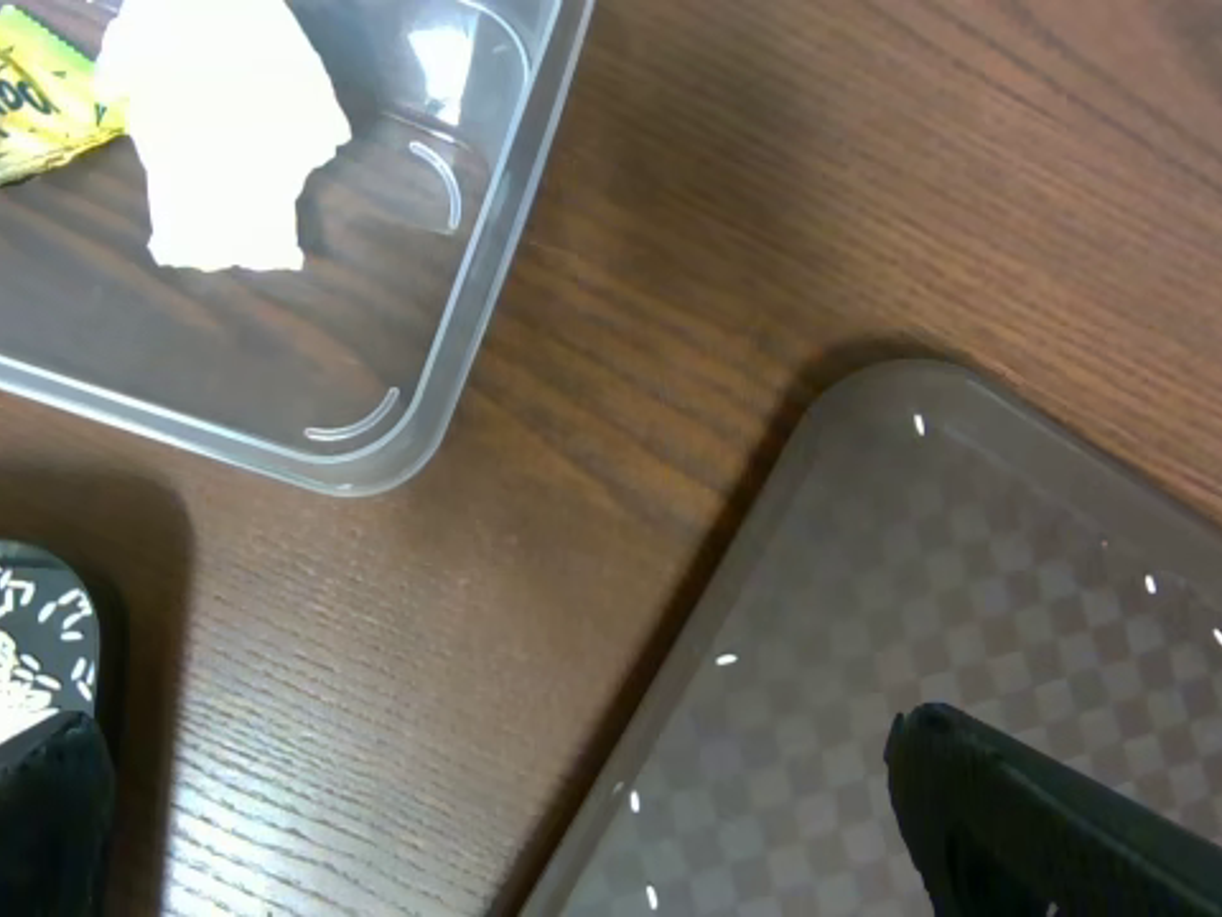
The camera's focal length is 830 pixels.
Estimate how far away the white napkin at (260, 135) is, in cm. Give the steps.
Physical size ≈ 6.3 cm
Endpoints: (131, 135), (350, 135)
Size in the image = 350 - 131 = 219 px
Distance = focal length * physical size / size in the image = 830 * 6.3 / 219 = 23.9 cm
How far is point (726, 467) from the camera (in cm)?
26.7
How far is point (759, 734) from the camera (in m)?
0.258
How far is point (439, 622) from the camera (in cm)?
25.4
